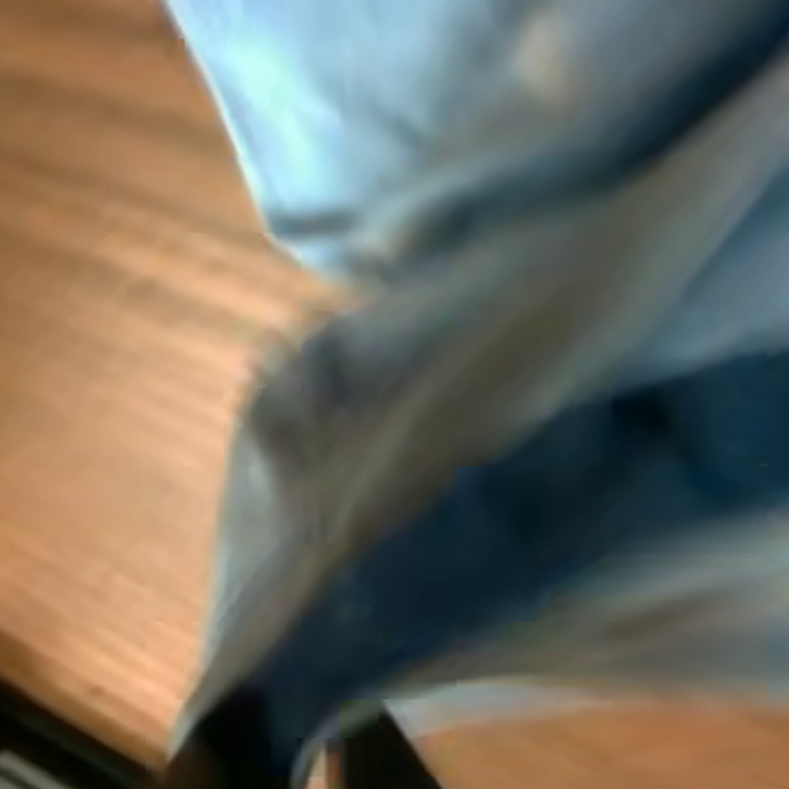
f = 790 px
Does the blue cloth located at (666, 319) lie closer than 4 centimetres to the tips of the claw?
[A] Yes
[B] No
[B] No
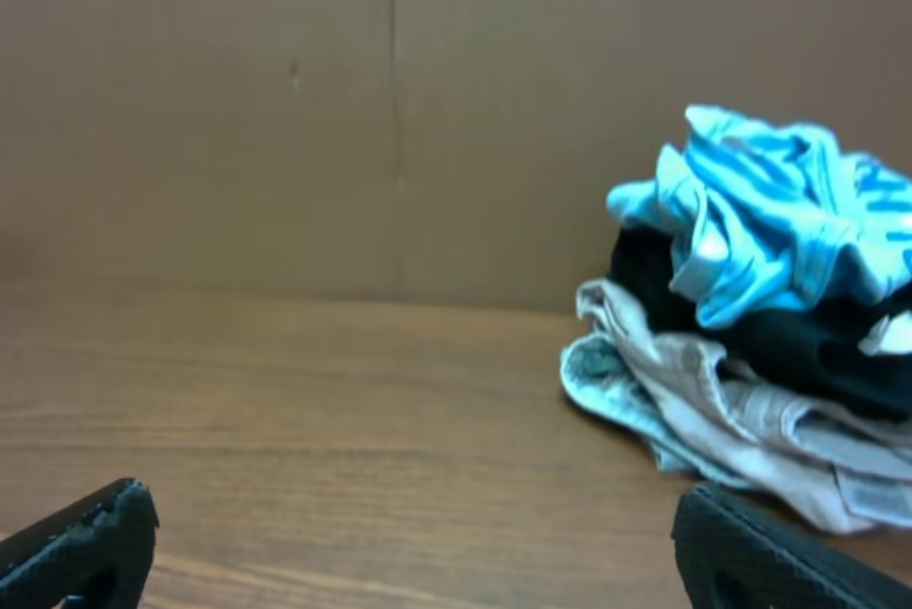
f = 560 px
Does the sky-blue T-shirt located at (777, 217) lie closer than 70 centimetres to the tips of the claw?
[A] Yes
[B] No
[A] Yes
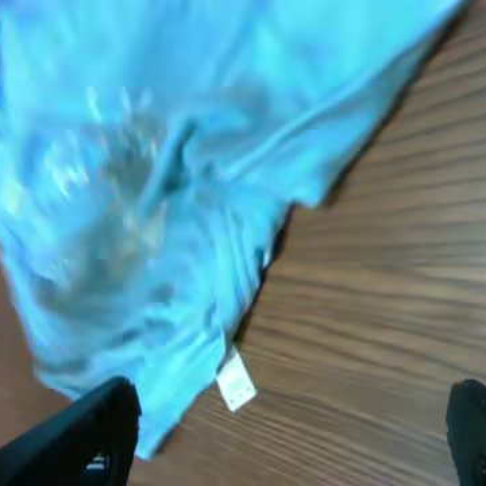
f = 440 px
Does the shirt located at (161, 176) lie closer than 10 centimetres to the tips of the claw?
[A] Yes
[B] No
[B] No
